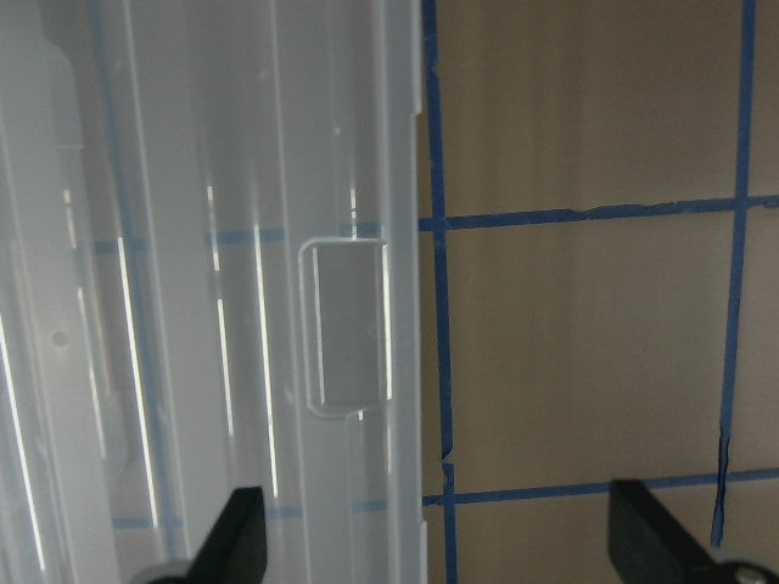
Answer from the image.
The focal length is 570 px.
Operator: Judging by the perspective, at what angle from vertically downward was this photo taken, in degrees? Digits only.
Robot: 13
